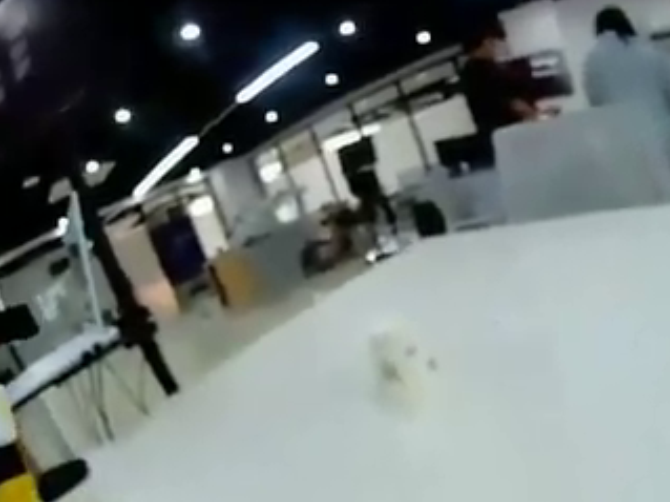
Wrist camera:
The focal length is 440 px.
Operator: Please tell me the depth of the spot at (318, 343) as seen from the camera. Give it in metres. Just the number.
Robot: 0.718
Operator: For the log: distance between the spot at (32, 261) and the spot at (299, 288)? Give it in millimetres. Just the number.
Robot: 4025
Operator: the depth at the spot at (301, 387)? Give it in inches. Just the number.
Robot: 22.0
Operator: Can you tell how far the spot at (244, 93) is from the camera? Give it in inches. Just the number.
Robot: 205.2
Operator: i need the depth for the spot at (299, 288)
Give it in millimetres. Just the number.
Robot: 5700
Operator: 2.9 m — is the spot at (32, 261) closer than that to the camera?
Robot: no
